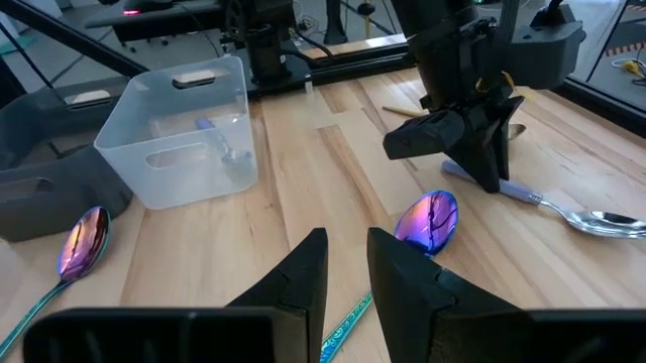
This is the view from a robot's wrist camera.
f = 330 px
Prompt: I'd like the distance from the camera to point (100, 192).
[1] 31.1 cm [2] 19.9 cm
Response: [1]

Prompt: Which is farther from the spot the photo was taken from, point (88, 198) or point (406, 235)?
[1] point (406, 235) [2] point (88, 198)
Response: [2]

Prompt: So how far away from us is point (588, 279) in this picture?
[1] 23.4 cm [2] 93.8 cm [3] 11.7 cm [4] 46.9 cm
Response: [1]

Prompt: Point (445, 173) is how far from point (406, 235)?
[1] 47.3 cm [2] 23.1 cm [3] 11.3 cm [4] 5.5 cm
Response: [3]

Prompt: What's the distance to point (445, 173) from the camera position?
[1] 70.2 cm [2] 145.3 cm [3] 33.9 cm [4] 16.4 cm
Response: [3]

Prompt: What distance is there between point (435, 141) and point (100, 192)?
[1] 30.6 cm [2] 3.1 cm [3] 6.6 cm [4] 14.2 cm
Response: [1]

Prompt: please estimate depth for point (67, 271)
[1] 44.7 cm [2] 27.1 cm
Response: [2]

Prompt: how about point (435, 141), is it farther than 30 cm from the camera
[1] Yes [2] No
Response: [2]

